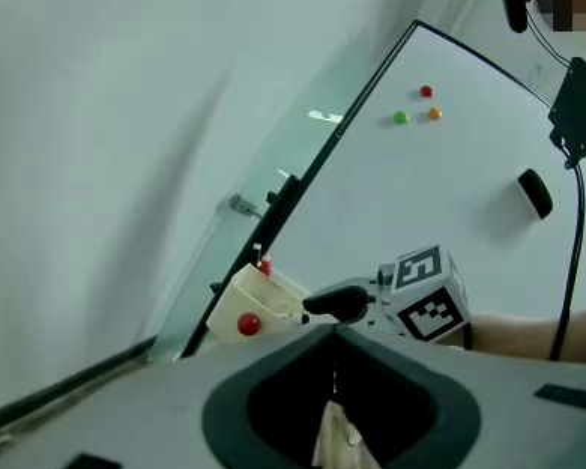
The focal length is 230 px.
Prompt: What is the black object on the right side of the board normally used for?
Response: It is normally used for wiping marks off a whiteboard.

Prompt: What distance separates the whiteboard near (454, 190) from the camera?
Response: 364 millimeters.

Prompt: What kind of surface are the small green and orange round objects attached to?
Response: They are attached to a whiteboard with a dark frame.

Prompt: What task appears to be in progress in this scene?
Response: Handling items at a whiteboard with hand-held grippers.

